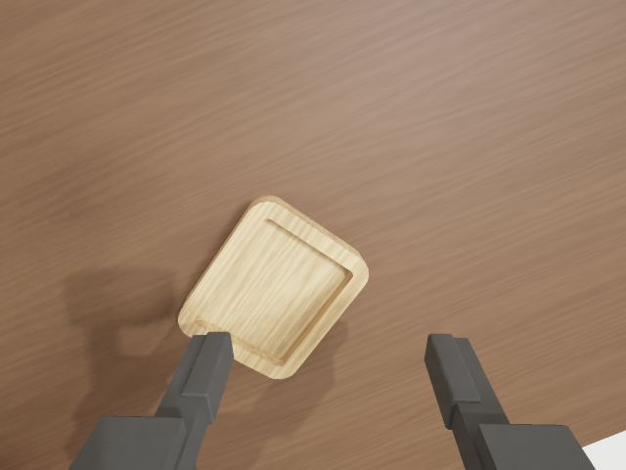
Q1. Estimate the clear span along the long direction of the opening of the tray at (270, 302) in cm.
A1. 6.8

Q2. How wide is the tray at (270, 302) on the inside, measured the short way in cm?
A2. 5.5

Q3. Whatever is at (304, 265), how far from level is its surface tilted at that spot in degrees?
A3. 0

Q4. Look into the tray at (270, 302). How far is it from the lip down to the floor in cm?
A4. 0.8

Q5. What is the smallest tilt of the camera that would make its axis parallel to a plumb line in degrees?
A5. 19

